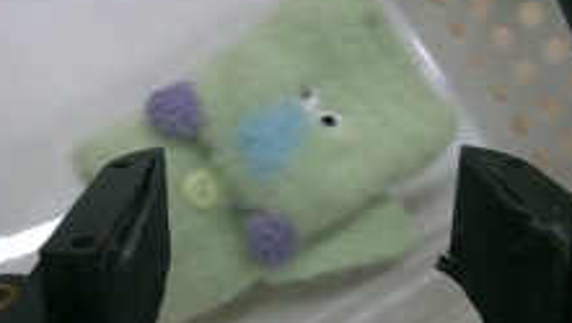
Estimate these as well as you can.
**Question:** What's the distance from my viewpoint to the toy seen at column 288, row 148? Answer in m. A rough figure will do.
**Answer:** Its depth is about 0.16 meters.

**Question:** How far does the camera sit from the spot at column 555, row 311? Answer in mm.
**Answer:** Somewhere near 71 millimeters.

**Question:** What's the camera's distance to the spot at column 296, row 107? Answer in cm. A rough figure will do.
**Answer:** I'd estimate 17 centimeters.

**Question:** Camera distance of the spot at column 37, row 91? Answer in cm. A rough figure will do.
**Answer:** That's 20 centimeters.

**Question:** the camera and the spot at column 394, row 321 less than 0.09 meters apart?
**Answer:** No.

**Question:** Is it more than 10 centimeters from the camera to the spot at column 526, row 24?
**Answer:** Yes.

